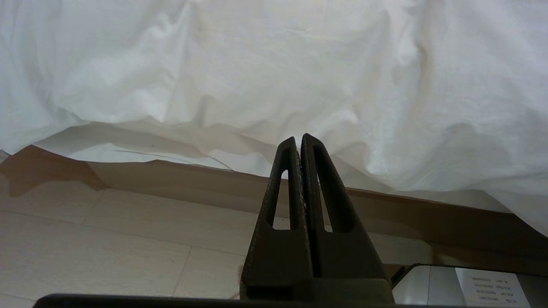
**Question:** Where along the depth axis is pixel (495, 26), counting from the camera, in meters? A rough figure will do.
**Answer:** 0.27 m

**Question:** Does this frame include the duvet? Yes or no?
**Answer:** yes

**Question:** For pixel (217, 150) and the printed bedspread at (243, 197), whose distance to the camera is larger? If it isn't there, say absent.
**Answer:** absent

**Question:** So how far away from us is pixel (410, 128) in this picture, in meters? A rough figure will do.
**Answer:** 0.33 m

